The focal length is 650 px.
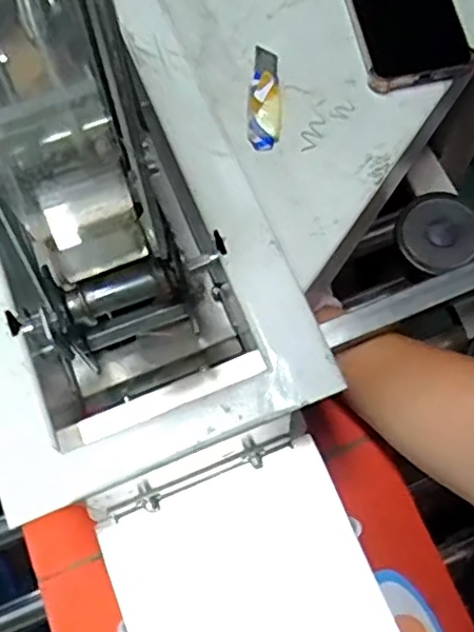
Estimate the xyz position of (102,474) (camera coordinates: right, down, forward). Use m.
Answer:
(-0.079, 0.094, 0.386)

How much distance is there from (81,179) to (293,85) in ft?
0.638

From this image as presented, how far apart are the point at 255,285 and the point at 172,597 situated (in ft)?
0.744

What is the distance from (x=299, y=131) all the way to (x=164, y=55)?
4.43 inches

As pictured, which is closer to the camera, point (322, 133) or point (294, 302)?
point (294, 302)

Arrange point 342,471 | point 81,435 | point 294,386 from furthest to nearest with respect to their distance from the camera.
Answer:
point 342,471 > point 81,435 > point 294,386

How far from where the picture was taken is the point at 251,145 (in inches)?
19.12

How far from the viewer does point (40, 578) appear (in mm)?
509

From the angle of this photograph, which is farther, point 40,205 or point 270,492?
point 270,492

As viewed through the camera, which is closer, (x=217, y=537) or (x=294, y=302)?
(x=294, y=302)

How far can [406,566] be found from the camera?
497mm

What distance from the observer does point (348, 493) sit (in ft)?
1.669

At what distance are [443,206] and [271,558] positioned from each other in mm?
314

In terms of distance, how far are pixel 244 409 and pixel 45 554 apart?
0.791ft

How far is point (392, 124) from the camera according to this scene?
485mm

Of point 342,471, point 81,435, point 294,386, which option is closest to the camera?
point 294,386

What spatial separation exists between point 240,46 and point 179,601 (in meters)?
0.420

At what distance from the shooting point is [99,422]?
467 millimetres

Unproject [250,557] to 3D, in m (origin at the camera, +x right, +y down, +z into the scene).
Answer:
(0.010, 0.175, 0.467)

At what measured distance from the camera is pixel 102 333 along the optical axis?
0.491m

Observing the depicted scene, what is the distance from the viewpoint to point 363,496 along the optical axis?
0.510 m

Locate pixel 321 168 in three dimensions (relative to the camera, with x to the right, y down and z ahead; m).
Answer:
(0.062, -0.108, 0.482)

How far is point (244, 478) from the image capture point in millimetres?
481
